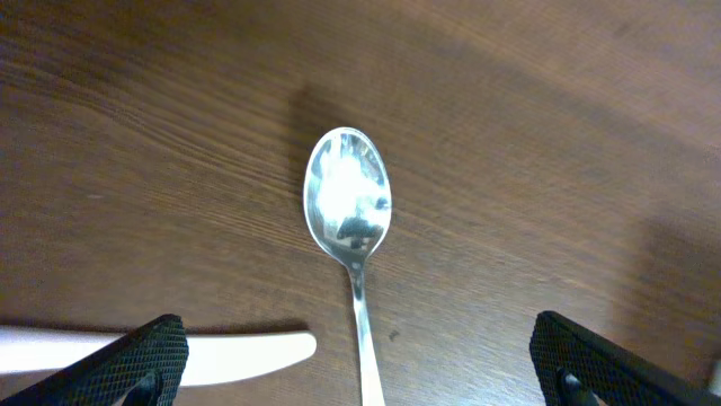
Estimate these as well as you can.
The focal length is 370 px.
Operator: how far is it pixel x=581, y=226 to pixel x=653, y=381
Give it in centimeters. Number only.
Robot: 16.5
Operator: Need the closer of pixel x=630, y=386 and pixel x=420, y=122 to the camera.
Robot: pixel x=630, y=386
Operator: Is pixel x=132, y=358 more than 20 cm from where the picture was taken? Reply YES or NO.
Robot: NO
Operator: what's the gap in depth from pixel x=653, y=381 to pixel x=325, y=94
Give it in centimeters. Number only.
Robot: 12.4
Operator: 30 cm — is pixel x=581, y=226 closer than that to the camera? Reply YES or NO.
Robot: YES
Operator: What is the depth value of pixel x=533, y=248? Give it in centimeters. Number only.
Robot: 20.1
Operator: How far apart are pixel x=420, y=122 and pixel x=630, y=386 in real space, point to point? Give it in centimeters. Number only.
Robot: 14.9
